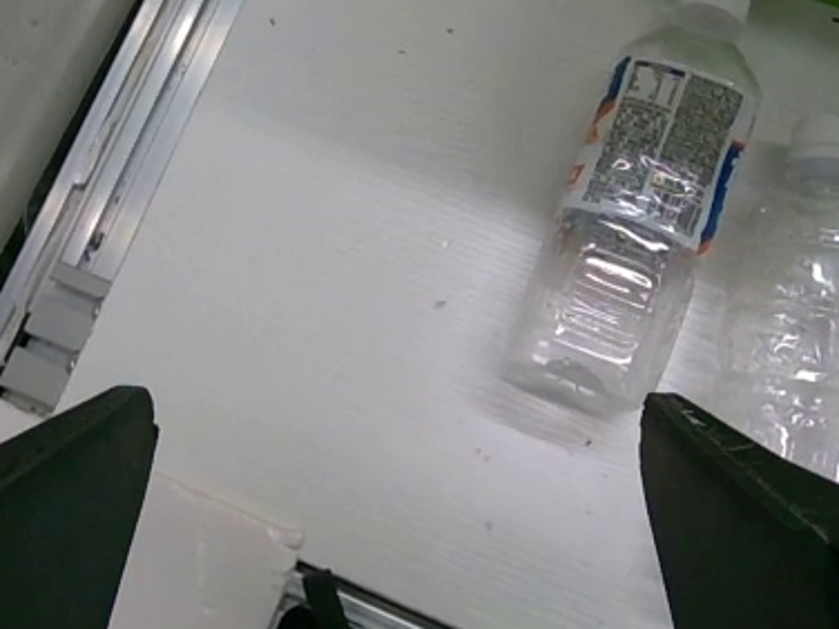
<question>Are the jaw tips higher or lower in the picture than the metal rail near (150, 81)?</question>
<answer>Lower</answer>
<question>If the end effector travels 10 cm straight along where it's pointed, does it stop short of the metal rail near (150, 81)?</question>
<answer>Yes</answer>
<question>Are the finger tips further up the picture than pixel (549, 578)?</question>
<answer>Yes</answer>
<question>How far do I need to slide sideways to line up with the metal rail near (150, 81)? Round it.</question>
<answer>14 cm left</answer>
